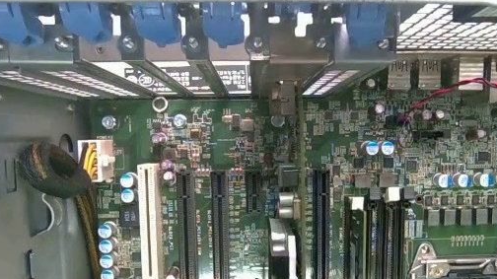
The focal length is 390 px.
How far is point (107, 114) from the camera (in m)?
0.226
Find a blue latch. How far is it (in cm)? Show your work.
Pixel: (158, 23)
Edge pixels: (136, 26), (179, 20)
Size in pixels = √((179 - 136)² + (26 - 20)²) = 43 px
Physical size ≈ 1.2 cm
Depth = focal length × physical size / size in pixels = 390 × 1.2 / 43 = 10.9 cm
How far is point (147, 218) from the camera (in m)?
0.220
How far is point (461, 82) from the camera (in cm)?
20.0
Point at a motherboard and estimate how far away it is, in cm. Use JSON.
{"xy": [453, 221], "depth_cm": 23.6}
